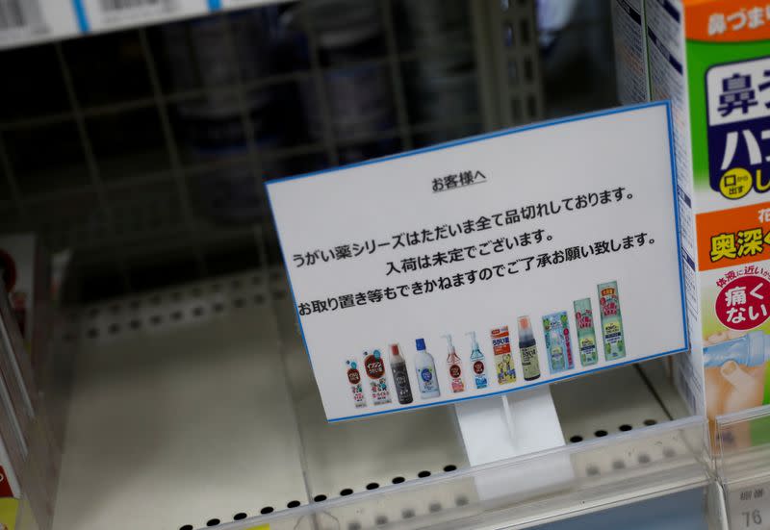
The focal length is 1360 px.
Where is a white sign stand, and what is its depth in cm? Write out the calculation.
Pixel: (513, 441)
Edges: (479, 399), (550, 486)
Size in the image = √((550 - 479)² + (486 - 399)²) = 112 px
Real size ≈ 5.5 cm
Depth = focal length × real size / size in the image = 1360 × 5.5 / 112 = 66.8 cm
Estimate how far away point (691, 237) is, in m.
0.629
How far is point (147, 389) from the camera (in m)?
0.792
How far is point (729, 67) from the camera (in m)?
0.593
